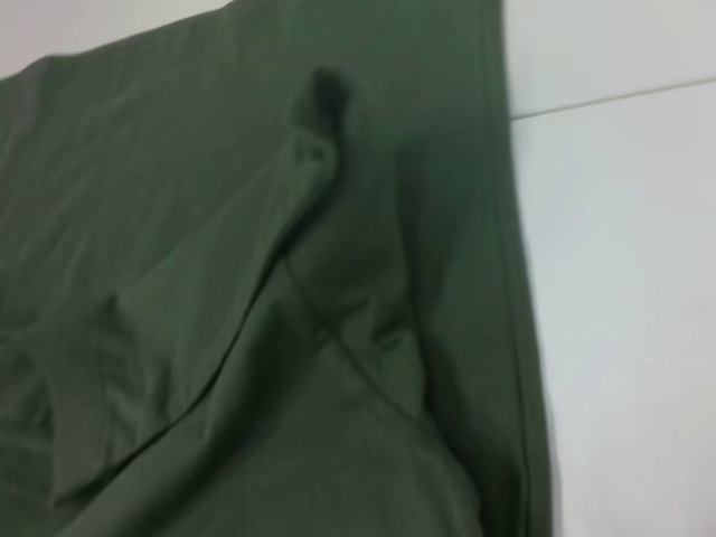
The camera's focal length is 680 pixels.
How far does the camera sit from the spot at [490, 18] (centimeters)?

The depth is 35.6 centimeters.

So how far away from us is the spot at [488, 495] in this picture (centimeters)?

The spot at [488, 495] sits about 23.2 centimeters away.

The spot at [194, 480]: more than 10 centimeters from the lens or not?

Yes

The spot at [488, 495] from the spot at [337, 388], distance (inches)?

2.7 inches or so.

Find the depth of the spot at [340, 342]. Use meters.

The spot at [340, 342] sits about 0.264 meters away.

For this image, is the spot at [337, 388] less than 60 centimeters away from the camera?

Yes

